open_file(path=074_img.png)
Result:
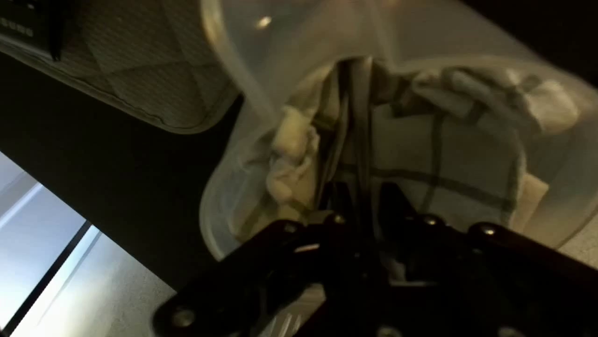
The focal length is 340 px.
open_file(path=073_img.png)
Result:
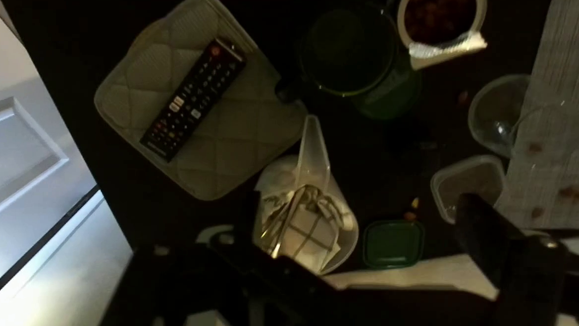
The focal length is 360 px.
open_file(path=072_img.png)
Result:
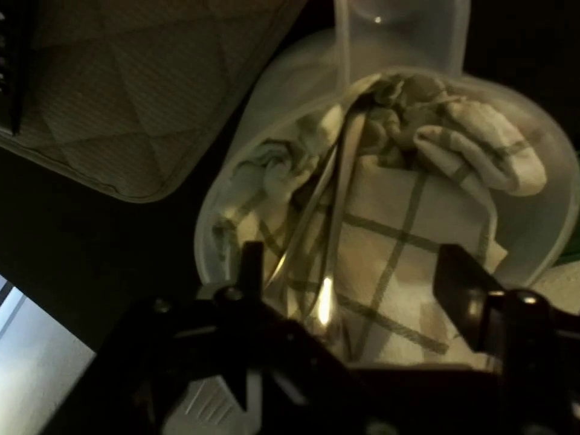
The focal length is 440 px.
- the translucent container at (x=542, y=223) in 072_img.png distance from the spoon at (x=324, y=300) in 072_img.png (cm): 9
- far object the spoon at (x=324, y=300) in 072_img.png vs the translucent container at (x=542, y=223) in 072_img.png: spoon
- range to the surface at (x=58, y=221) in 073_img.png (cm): 107
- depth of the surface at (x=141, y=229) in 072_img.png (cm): 30
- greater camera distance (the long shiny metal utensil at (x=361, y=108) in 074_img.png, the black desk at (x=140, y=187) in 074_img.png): black desk
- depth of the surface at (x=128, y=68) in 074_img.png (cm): 20
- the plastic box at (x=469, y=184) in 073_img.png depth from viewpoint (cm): 52
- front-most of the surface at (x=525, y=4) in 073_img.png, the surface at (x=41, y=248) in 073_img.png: surface at (x=525, y=4) in 073_img.png
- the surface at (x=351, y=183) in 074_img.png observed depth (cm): 17
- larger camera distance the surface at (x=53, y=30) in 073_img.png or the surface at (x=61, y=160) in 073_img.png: surface at (x=61, y=160) in 073_img.png
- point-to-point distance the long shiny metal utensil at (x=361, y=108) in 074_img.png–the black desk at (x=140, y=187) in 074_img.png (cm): 20
